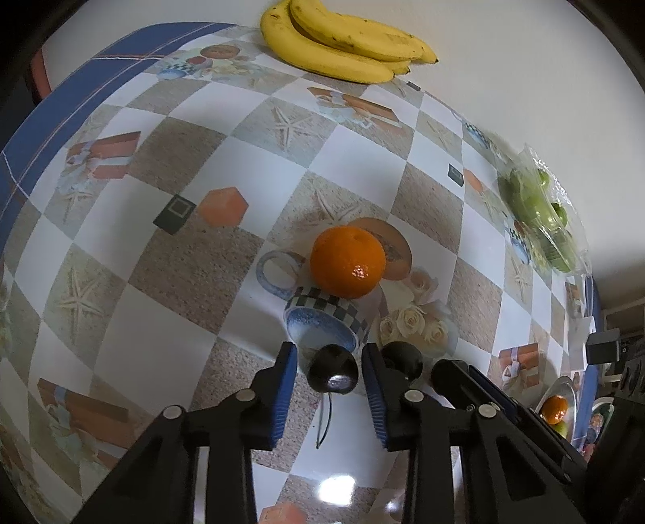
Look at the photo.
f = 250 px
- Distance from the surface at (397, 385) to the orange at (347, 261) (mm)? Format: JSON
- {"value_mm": 62}
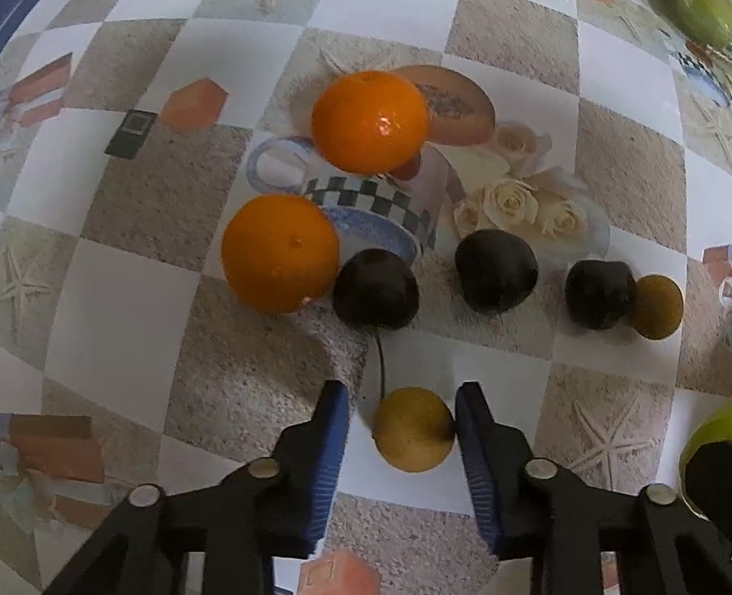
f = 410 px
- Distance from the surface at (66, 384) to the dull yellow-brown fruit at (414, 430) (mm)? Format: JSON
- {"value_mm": 141}
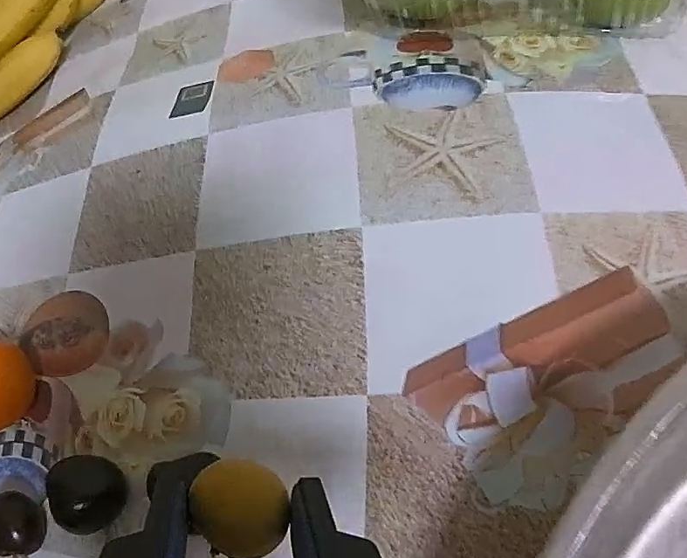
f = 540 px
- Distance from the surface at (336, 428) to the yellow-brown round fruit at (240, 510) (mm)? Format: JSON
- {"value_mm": 56}
